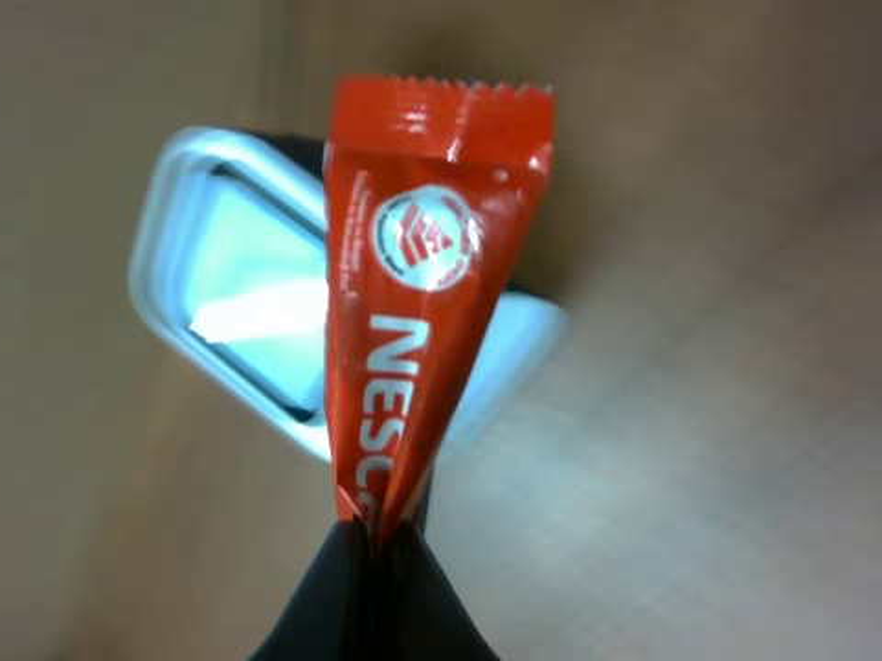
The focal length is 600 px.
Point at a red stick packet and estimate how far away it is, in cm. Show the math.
Pixel: (438, 168)
Opposite edges: (401, 518), (447, 84)
Apparent size = sqrt((447 - 401)^2 + (518 - 84)^2) = 436 px
Actual size ≈ 6.4 cm
Depth = focal length * actual size / apparent size = 600 * 6.4 / 436 = 8.8 cm
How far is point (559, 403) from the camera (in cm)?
22.0
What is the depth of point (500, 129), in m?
0.084
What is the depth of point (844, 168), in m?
0.156
